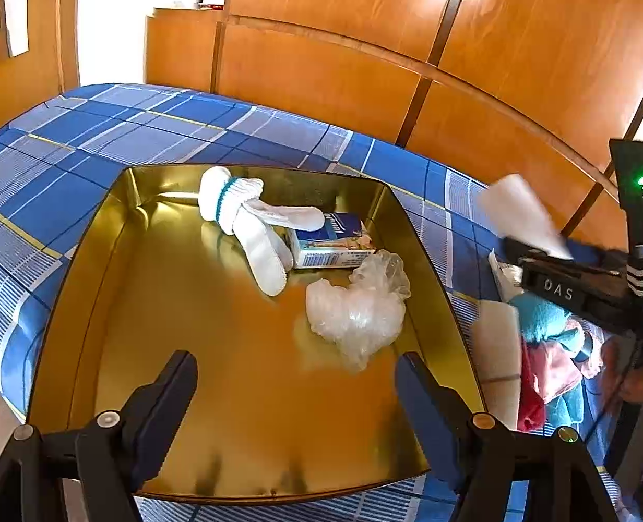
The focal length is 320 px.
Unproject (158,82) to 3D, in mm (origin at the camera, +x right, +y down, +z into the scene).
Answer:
(-357, -410, 575)

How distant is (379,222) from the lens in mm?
334

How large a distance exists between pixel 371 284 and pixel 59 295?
0.717ft

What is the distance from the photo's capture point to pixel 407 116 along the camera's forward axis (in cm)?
48.7

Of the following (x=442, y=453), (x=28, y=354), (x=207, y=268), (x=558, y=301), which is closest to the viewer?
(x=442, y=453)

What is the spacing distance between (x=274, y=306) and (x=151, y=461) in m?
0.19

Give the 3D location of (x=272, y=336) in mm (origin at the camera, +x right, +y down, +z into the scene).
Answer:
(-35, 56, 230)

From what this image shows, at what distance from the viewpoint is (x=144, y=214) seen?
284 mm

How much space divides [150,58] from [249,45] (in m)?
0.28

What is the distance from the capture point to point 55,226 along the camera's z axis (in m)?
0.24

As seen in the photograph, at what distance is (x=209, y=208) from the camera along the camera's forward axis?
26.1cm

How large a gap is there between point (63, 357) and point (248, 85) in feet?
1.80

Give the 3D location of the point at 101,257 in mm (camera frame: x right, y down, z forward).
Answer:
(-180, -4, 219)

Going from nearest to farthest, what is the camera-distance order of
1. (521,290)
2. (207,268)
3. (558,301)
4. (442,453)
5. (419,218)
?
(442,453) → (558,301) → (207,268) → (521,290) → (419,218)

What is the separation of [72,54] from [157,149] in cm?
151.2

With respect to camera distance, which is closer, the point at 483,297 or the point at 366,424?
the point at 366,424

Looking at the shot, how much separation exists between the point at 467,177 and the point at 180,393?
0.51 metres

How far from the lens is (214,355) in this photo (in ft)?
0.68

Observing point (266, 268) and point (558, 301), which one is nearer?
point (558, 301)

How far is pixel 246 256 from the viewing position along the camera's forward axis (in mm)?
262

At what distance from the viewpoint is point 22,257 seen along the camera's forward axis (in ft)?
0.66

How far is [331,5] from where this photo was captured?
392 mm

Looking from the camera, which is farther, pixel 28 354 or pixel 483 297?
pixel 483 297
